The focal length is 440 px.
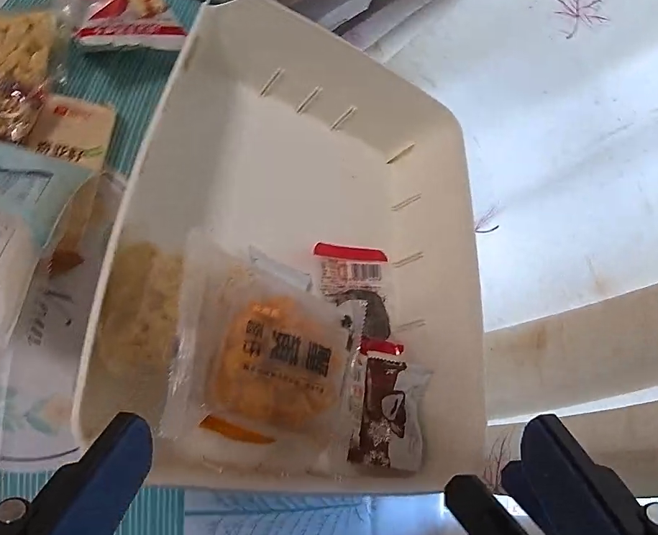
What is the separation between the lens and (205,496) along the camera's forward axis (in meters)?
0.235

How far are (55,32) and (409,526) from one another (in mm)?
456

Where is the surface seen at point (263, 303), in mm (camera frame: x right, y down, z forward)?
(-34, 19, 229)

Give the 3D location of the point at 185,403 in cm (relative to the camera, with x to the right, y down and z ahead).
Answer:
(-7.1, 6.7, 20.3)

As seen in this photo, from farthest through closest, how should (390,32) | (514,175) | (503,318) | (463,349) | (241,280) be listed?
1. (390,32)
2. (514,175)
3. (503,318)
4. (463,349)
5. (241,280)

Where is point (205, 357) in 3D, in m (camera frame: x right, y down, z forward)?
(-0.062, 0.045, 0.213)

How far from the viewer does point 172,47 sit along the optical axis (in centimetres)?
29.6

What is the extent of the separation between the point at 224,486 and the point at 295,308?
105mm

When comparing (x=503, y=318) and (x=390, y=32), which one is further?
(x=390, y=32)

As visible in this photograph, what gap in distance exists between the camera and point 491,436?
31.7cm

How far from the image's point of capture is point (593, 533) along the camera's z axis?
0.208 feet

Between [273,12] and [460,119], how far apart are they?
9.95 inches

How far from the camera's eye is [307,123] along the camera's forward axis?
38.6cm

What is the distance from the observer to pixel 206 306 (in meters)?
0.222

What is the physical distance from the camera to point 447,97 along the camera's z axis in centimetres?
46.1

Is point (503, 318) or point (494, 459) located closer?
point (494, 459)

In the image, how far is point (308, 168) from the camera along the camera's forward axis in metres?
0.369

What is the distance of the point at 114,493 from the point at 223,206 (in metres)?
0.247

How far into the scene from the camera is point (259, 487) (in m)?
0.175

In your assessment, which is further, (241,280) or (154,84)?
(154,84)

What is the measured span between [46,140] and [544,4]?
0.421m

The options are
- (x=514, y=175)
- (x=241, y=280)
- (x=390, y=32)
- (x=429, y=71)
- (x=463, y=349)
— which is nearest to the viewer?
(x=241, y=280)

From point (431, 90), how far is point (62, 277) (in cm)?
42.2
